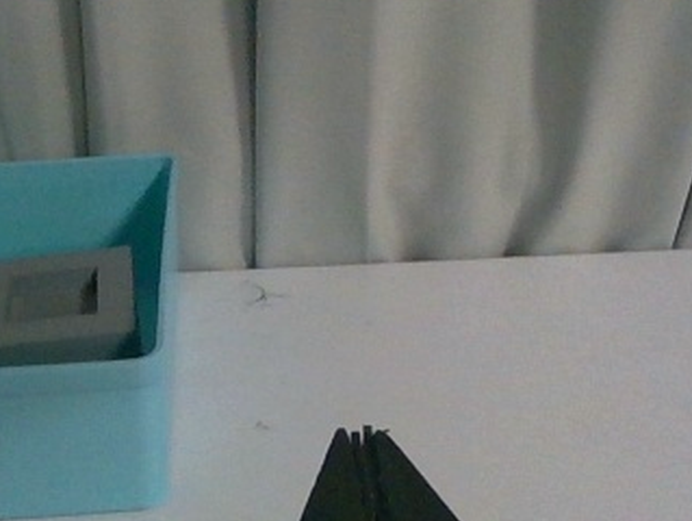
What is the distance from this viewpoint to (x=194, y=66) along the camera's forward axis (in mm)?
558

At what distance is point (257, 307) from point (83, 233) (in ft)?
0.437

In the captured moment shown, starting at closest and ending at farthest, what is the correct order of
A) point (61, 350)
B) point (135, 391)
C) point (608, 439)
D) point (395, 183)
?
point (135, 391) < point (61, 350) < point (608, 439) < point (395, 183)

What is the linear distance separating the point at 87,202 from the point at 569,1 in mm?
348

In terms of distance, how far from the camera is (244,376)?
540 millimetres

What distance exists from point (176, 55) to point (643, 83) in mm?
314

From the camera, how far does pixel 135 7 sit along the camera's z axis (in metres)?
0.526

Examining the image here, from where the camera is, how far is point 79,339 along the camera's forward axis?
0.435 m

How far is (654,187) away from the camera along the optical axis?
2.133 feet

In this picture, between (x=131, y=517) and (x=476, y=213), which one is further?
(x=476, y=213)

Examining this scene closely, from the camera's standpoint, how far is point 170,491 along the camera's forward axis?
455 millimetres

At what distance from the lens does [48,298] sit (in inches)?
18.49

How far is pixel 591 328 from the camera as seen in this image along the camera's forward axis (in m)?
0.596

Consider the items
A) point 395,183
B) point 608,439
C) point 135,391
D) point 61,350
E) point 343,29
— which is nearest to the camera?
point 135,391

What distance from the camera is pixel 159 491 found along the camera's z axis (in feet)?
1.437

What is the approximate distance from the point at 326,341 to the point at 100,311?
0.562ft

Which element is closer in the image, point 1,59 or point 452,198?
point 1,59

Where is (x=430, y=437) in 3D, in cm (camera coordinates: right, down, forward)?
(4.7, 10.1, 50.1)

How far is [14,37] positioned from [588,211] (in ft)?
1.390

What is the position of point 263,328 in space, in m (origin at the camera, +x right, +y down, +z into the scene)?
(-0.057, 0.046, 0.584)

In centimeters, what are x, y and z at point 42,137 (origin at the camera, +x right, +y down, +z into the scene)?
(-20.6, -8.3, 56.7)

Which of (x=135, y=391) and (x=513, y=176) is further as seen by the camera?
(x=513, y=176)

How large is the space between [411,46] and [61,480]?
1.140 ft
